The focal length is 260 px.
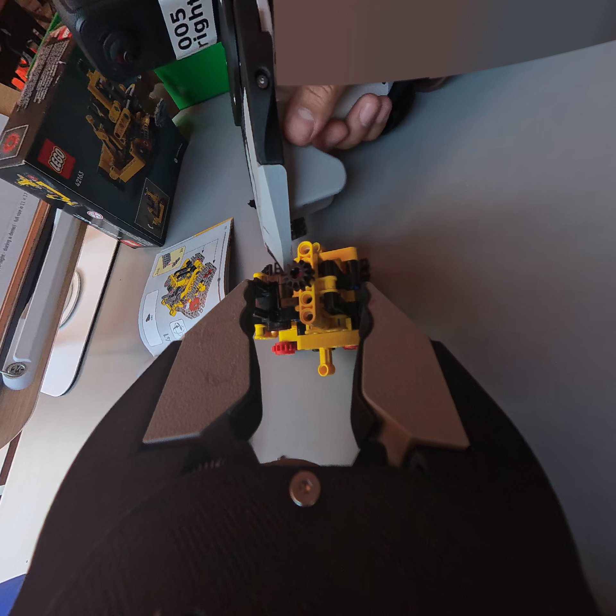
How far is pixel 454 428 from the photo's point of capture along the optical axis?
64mm

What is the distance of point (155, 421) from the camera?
66 mm

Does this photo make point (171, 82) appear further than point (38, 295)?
Yes

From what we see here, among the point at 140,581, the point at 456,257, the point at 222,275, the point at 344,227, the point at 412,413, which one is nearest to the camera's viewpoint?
the point at 140,581

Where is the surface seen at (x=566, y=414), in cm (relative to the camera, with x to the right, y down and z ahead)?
(12.2, 5.1, 12.2)

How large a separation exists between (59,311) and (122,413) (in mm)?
249

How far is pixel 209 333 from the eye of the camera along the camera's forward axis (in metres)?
0.094

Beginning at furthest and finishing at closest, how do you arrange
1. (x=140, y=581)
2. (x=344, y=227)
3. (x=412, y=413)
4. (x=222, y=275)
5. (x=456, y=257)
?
(x=222, y=275), (x=344, y=227), (x=456, y=257), (x=412, y=413), (x=140, y=581)

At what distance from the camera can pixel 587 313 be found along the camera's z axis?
12.8 cm

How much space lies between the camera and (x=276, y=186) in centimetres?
14.8

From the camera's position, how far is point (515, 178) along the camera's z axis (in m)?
0.157

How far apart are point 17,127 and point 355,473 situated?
312 millimetres

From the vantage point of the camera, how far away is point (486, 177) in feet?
0.539

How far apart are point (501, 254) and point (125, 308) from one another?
349 mm

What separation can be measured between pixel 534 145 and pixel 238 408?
0.719 ft

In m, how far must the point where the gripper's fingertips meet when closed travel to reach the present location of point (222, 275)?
0.099

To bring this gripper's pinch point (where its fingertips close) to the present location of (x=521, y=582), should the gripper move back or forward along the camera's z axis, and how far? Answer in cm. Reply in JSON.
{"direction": "back", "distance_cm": 11.3}

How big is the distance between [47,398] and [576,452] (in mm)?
476

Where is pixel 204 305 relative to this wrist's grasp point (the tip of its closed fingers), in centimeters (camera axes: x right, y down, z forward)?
(-8.7, 1.3, 6.5)

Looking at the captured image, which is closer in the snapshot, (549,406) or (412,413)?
(412,413)

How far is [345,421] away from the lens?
163mm

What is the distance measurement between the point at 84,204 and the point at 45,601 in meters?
0.266

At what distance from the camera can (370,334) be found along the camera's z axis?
9.4 centimetres

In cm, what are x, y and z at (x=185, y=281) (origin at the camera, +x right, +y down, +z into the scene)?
(-11.1, -2.4, 23.5)

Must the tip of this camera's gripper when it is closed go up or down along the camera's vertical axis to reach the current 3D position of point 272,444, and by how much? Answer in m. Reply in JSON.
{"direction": "down", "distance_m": 0.109}

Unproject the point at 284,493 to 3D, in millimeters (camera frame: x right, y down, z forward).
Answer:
(-5, 35, 49)

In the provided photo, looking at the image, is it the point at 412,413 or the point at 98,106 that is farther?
the point at 98,106
